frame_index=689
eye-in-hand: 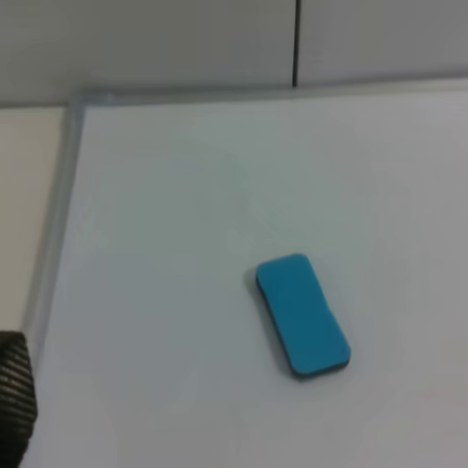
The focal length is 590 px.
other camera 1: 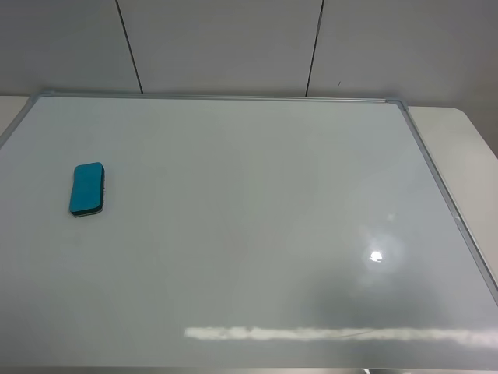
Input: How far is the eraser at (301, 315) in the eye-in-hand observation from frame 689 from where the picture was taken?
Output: roughly 48.7 cm
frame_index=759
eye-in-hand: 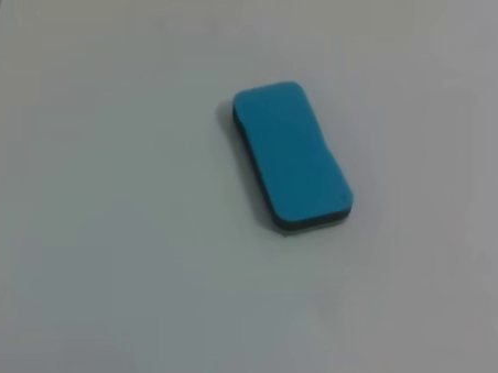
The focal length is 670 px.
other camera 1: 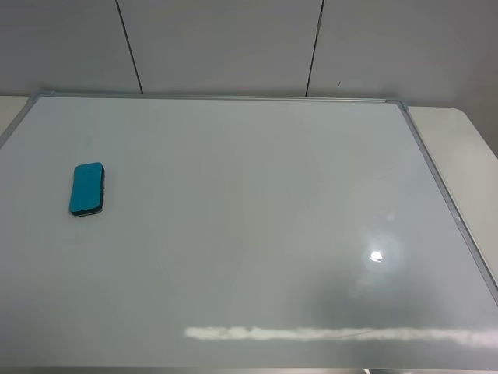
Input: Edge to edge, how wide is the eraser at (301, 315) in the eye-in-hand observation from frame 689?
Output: roughly 4.8 cm
